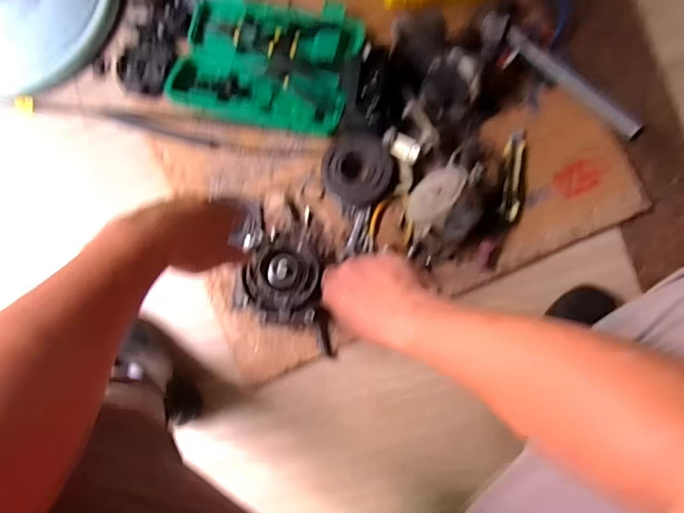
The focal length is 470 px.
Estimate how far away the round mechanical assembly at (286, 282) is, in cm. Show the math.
Opposite edges: (234, 290), (320, 290)
Physical size ~ 11.0 cm
Size in the image = 320 - 234 = 86 px
Depth = focal length * physical size / size in the image = 470 * 11.0 / 86 = 60.1 cm
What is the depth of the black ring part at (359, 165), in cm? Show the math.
Opposite edges: (359, 131), (359, 209)
Physical size ~ 12.4 cm
Size in the image = 209 - 131 = 78 px
Depth = focal length * physical size / size in the image = 470 * 12.4 / 78 = 74.7 cm
